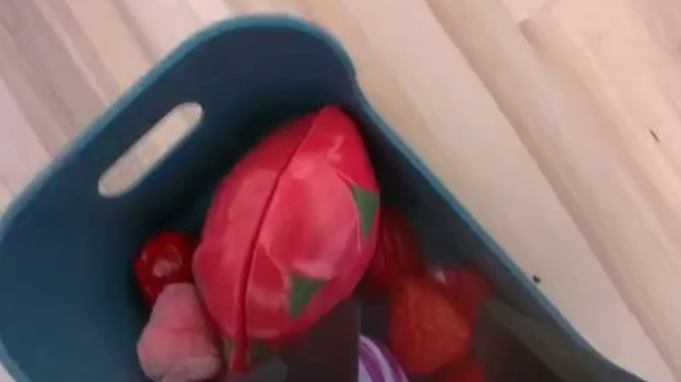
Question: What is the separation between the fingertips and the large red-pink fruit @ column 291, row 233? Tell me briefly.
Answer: About 3.8 centimetres straight-line.

